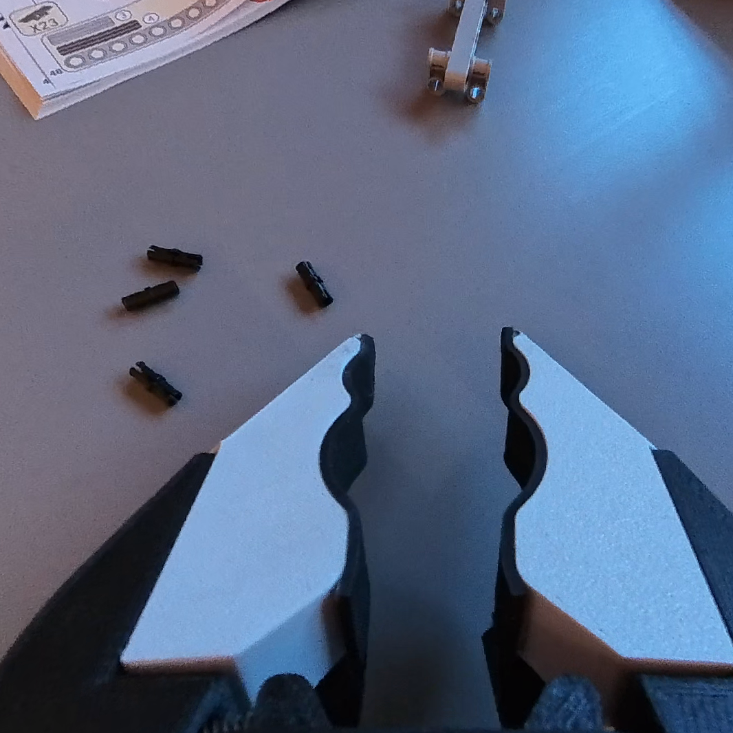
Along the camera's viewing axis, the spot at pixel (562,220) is 19 cm out.
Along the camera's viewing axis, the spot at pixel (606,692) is 6 cm out.
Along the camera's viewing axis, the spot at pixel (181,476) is 9 cm out.
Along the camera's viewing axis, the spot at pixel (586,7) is 24 cm out.
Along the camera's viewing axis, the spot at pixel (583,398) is 10 cm out.
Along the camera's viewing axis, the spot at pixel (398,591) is 14 cm out.
